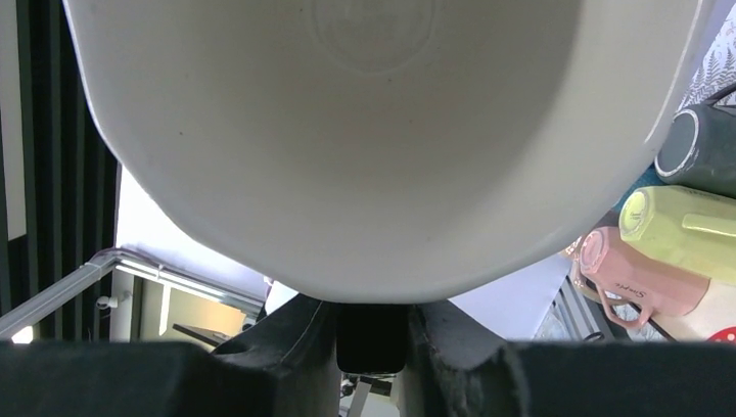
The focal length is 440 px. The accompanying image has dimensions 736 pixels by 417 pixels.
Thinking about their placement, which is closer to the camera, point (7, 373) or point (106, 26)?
point (7, 373)

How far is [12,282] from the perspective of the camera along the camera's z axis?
2.247 meters

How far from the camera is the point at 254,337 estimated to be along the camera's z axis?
0.078 m

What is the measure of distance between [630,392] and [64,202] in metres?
2.752

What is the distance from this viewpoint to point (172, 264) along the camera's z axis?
0.965 metres

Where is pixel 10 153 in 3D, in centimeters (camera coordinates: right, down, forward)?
(-155.1, -23.8, 190.9)

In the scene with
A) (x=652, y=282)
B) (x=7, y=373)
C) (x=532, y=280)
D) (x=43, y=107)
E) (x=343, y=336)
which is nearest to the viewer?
(x=7, y=373)

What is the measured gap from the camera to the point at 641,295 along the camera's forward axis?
0.486 metres

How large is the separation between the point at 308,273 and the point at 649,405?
2.58 inches

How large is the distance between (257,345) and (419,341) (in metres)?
0.027

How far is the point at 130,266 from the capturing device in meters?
0.951

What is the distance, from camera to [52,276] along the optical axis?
2.383 m

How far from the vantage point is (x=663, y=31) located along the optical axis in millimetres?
76

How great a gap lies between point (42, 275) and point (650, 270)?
2.797 meters

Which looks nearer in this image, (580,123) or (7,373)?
(7,373)

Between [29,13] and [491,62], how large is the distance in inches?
86.60

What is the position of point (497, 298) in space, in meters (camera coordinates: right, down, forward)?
(0.256, 0.179, 0.875)

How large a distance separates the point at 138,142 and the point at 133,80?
11 millimetres

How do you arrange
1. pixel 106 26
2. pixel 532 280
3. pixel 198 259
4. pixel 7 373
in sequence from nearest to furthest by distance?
1. pixel 7 373
2. pixel 106 26
3. pixel 532 280
4. pixel 198 259

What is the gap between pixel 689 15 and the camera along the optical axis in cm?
7.3

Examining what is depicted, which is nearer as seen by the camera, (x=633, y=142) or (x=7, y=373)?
(x=7, y=373)

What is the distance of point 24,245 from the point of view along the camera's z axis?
2163mm

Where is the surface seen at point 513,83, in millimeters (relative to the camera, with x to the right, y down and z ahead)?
(33, -29, 100)
